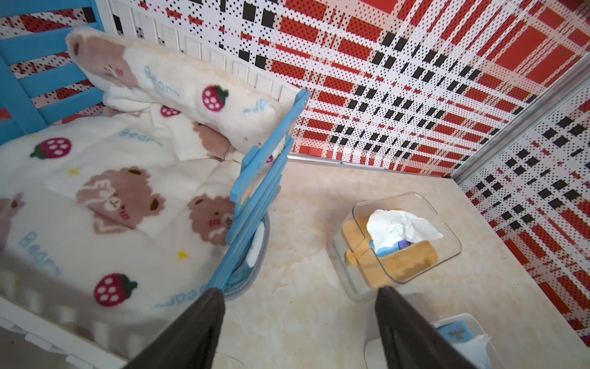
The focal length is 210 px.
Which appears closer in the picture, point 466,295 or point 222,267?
point 222,267

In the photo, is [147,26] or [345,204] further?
[345,204]

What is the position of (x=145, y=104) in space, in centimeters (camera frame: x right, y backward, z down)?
(-22.6, -30.5, -10.8)

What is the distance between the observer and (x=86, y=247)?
20.2 cm

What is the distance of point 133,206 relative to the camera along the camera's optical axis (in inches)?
8.93

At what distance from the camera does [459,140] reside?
63.8 centimetres

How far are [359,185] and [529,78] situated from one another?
488 mm

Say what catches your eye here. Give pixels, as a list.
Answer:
- crib (265,172)
- clear box (399,204)

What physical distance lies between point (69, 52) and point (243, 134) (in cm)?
22.7

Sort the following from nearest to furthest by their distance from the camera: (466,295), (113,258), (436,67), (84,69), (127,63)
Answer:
1. (113,258)
2. (127,63)
3. (84,69)
4. (466,295)
5. (436,67)

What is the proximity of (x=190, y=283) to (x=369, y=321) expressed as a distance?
27.4 centimetres

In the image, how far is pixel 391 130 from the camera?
575 mm

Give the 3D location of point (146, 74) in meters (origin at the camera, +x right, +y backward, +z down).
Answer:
(-0.181, -0.245, -0.120)

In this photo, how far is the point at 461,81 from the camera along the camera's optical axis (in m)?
0.492

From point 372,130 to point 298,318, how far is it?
18.10 inches

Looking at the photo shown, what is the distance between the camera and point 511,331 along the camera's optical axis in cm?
39.9

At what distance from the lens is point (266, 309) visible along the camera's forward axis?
292 mm

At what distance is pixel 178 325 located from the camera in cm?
6.9
